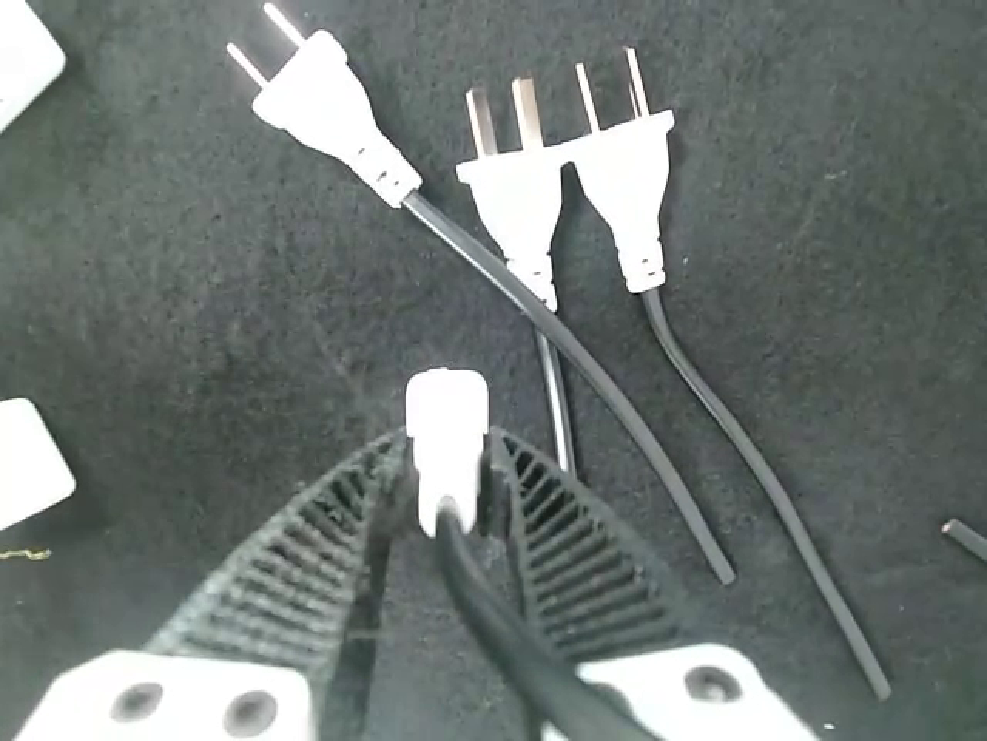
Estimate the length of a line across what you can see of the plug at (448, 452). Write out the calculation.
Physical size ≈ 1.3 cm
Edges: (414, 452), (483, 452)
Size in the image = 483 - 414 = 69 px
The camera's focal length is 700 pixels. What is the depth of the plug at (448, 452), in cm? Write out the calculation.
Distance from the camera = focal length × physical size / size in the image = 700 × 1.3 / 69 = 13.2 cm
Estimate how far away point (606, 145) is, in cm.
15.8
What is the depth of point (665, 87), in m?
0.163
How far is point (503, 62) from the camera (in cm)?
16.4
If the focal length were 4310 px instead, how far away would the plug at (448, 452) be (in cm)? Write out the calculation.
Distance from the camera = focal length × physical size / size in the image = 4310 × 1.3 / 69 = 81.2 cm
